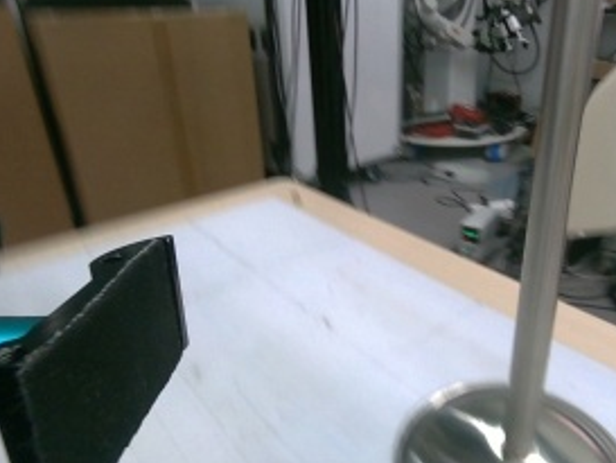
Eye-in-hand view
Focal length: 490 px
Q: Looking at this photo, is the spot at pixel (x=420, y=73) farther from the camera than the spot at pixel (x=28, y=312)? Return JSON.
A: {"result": true}
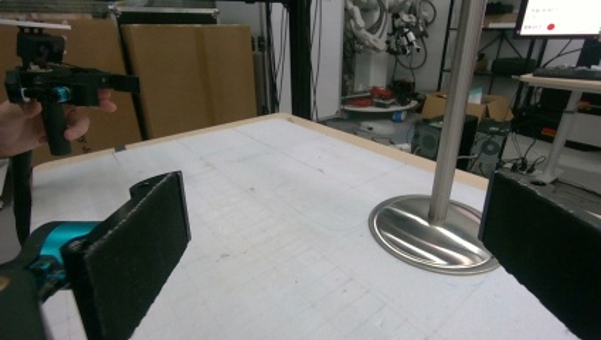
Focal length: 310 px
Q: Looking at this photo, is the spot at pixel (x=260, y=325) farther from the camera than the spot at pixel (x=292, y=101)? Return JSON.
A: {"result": false}
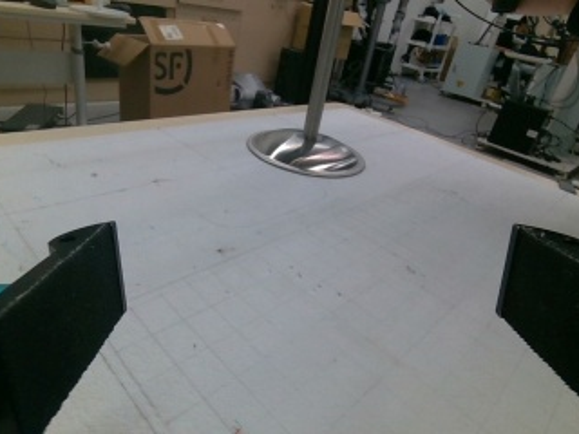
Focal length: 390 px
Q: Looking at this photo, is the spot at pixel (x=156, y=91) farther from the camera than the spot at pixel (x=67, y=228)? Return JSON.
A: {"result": true}
